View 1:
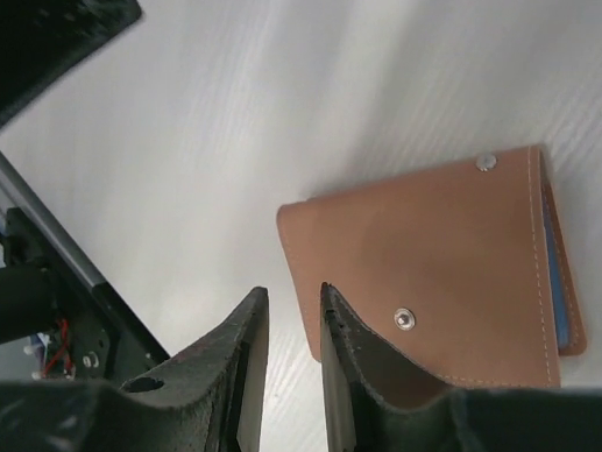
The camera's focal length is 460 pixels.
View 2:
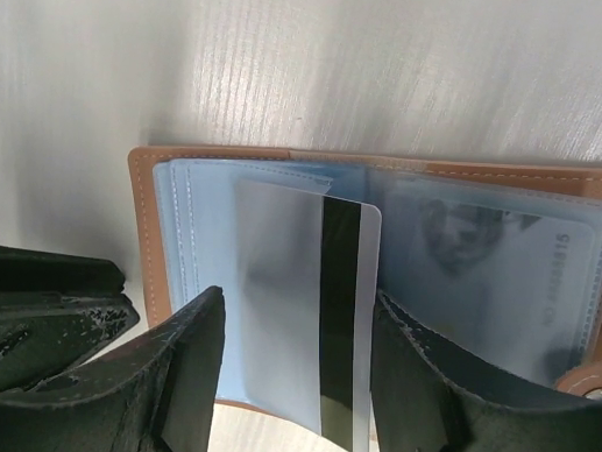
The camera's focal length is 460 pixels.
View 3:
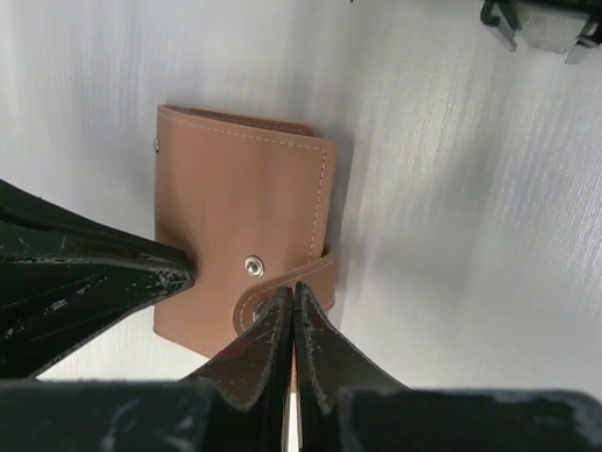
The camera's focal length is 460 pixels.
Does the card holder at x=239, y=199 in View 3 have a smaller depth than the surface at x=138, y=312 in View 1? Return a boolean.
True
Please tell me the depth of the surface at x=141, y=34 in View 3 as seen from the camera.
19.4 cm
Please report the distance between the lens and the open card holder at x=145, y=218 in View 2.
17.2 cm
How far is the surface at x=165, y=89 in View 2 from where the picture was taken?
15.9 cm
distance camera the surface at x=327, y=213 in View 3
17.3 cm
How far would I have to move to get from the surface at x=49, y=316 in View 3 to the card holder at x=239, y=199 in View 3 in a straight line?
8.1 cm
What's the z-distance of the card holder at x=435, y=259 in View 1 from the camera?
16.6 cm
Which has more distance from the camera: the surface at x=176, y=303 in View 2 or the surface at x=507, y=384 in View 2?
The surface at x=176, y=303 in View 2
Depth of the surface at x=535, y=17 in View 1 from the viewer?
14.4 cm
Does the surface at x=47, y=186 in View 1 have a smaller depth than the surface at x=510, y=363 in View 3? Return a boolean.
False
